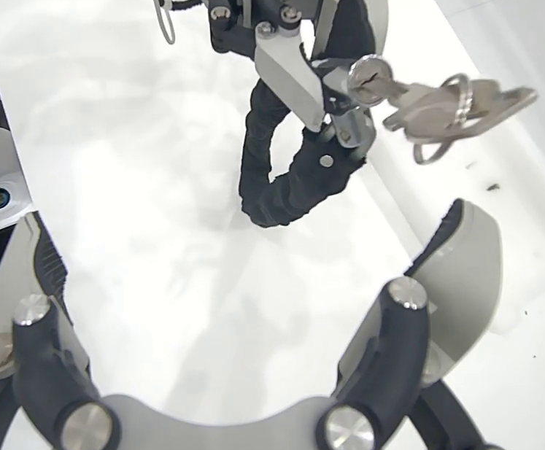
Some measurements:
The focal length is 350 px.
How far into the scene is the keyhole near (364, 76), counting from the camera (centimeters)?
13.5 cm
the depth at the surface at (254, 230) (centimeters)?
43.0 cm
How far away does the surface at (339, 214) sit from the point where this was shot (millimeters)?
442 mm
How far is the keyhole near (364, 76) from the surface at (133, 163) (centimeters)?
35.6 cm
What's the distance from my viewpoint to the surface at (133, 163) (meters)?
0.419 m
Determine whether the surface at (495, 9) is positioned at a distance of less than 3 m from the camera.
yes
